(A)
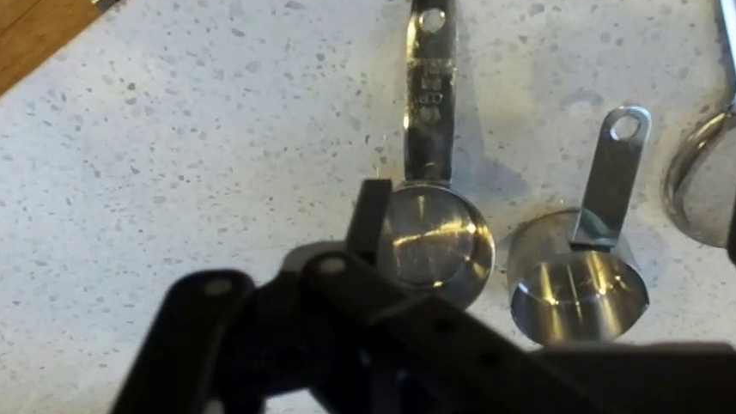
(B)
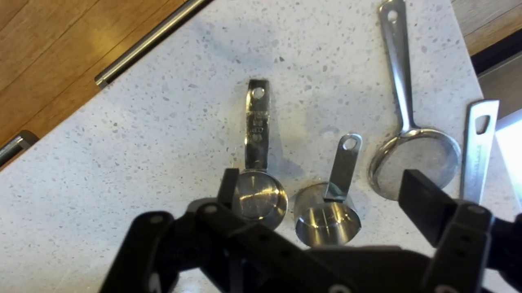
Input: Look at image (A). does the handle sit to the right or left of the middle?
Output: right
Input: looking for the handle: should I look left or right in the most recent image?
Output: right
